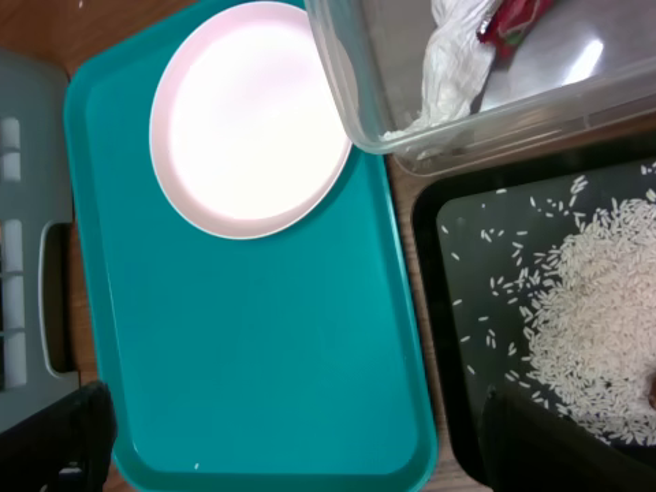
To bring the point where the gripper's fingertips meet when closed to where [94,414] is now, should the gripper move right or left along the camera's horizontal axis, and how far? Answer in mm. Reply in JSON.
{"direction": "left", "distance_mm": 38}

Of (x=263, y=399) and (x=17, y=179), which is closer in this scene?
(x=263, y=399)

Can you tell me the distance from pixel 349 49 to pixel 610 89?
0.442 ft

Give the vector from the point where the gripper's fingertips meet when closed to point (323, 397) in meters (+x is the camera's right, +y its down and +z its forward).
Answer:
(0.003, 0.082, 0.248)

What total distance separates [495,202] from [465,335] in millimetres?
91

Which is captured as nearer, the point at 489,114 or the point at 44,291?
the point at 489,114

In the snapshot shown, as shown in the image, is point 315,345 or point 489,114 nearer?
point 489,114

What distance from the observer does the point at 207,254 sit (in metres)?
0.381

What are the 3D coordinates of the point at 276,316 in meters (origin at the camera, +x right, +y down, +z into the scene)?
(-0.042, 0.057, 0.357)

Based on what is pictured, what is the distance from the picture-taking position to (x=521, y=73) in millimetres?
290

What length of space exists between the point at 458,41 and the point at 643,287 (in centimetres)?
18.1

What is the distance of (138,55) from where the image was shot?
40.5 cm

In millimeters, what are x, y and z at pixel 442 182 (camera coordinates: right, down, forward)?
(77, -43, 310)

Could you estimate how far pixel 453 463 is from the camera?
0.305 meters

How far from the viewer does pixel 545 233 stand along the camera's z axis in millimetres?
290

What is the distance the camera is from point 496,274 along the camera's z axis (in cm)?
30.0

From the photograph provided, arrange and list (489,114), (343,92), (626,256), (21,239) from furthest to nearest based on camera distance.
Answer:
(21,239)
(626,256)
(343,92)
(489,114)

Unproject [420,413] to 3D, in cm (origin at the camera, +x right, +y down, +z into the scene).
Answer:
(6.3, 11.6, 31.2)

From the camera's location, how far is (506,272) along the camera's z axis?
11.72 inches

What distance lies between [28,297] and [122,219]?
11.3cm

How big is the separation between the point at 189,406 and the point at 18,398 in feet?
0.512

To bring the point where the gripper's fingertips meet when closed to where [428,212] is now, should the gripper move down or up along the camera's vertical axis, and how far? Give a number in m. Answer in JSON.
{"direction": "up", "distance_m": 0.058}

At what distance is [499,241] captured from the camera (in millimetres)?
299

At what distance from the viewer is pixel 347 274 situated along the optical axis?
0.336m

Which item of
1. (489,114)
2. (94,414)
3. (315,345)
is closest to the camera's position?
(94,414)

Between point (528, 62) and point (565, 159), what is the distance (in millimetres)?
66

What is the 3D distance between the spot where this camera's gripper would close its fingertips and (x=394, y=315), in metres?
0.235
